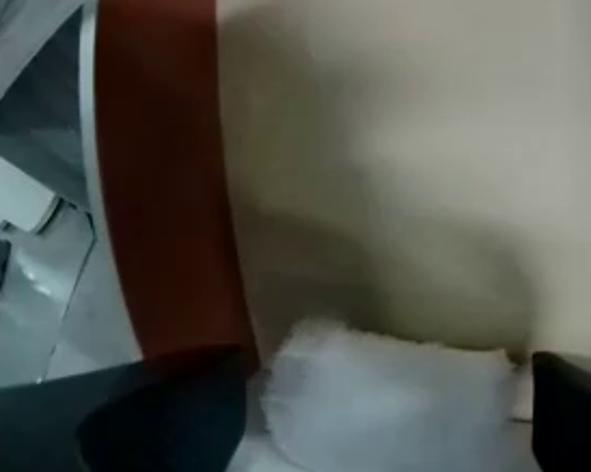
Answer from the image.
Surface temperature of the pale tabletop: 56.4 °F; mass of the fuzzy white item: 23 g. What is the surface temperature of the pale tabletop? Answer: 56.4 °F
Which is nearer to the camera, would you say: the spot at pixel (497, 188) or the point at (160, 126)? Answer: The spot at pixel (497, 188)
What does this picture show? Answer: A close-up from a gripper shows a fuzzy white item between dark fingers, over a pale surface with a curved reddish-brown border, with a tiled floor visible to the left.
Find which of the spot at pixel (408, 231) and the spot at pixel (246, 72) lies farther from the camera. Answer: The spot at pixel (246, 72)
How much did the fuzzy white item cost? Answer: The photo can't tell us what it cost.
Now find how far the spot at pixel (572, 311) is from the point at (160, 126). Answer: Approximately 158 mm
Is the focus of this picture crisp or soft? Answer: Soft and somewhat blurry
